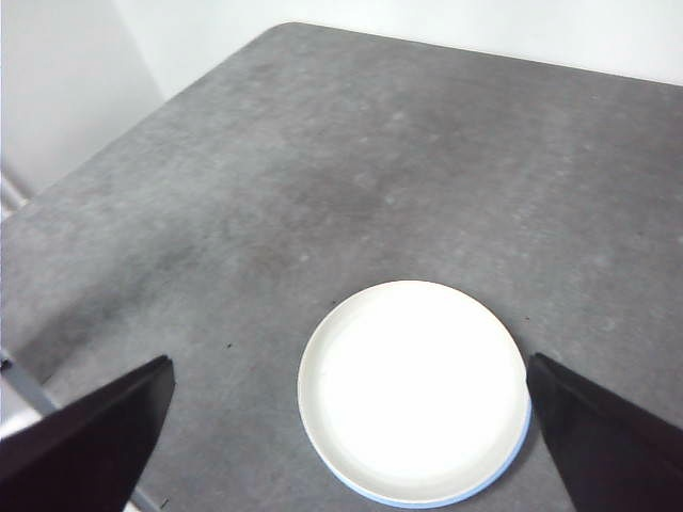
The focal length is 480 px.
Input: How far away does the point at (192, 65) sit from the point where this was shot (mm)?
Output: 1314
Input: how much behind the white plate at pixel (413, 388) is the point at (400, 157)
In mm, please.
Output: 213
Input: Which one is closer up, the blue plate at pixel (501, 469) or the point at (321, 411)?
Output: blue plate at pixel (501, 469)
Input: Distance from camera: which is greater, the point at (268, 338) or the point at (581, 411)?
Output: point at (268, 338)
